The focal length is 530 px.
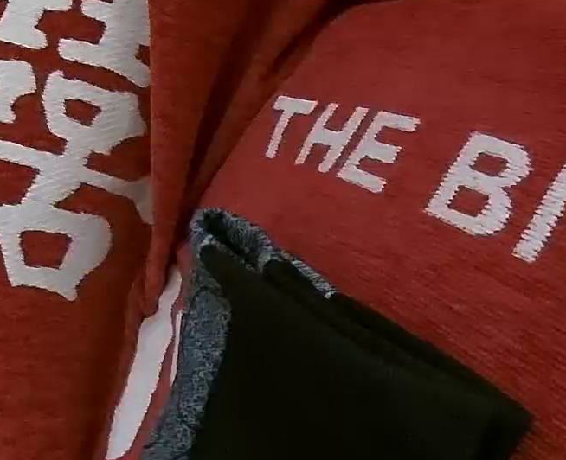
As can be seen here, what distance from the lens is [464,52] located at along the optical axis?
0.600ft

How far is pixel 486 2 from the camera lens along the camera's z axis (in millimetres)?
189

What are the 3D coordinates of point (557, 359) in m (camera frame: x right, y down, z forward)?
(0.065, 0.029, 0.111)

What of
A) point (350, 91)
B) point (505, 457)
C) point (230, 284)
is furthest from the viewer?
point (350, 91)

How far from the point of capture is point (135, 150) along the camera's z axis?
0.944 ft

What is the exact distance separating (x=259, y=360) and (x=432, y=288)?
0.210 feet

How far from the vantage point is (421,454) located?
0.397ft

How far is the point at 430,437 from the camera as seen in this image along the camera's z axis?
12.0 centimetres

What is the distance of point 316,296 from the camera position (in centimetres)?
16.9

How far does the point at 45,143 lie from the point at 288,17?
0.457ft

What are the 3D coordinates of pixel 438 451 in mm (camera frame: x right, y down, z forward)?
(37, 54, 118)

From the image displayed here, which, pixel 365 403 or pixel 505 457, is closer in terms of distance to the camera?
pixel 505 457

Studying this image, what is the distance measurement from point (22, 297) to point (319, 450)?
21.0cm

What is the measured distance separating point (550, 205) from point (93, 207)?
0.234 meters

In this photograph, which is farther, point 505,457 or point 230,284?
point 230,284

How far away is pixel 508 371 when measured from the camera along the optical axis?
0.120 m

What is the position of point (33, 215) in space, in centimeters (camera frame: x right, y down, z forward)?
(-13.7, -1.7, 27.1)

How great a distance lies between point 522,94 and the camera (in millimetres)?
153

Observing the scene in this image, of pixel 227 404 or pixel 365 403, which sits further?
pixel 227 404

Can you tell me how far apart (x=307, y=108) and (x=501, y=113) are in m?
0.105

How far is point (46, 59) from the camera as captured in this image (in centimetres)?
25.6

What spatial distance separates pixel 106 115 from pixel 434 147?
18.1 cm

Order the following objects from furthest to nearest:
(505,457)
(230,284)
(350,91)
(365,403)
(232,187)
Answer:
1. (232,187)
2. (350,91)
3. (230,284)
4. (365,403)
5. (505,457)
